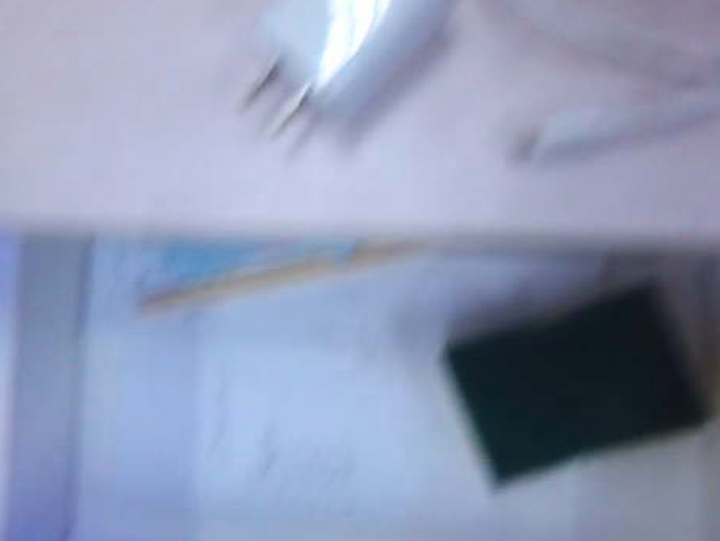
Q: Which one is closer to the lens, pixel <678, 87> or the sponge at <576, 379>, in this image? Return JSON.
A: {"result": "pixel <678, 87>"}
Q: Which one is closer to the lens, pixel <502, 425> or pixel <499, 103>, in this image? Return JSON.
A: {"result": "pixel <499, 103>"}
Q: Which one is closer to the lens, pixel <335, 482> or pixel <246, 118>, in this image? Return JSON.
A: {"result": "pixel <246, 118>"}
